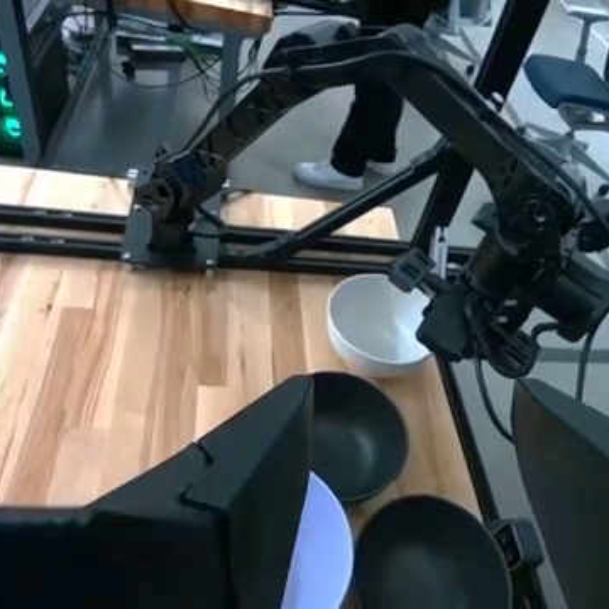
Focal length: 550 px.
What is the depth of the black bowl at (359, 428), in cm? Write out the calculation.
Real size: about 13.4 cm
Edges: (360, 378), (360, 501)
Apparent size = 501 - 378 = 123 px
Distance from the camera = focal length * real size / apparent size = 550 * 13.4 / 123 = 59.9 cm
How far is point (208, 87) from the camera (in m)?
2.80
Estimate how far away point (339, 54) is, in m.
0.51
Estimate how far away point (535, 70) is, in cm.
316.0
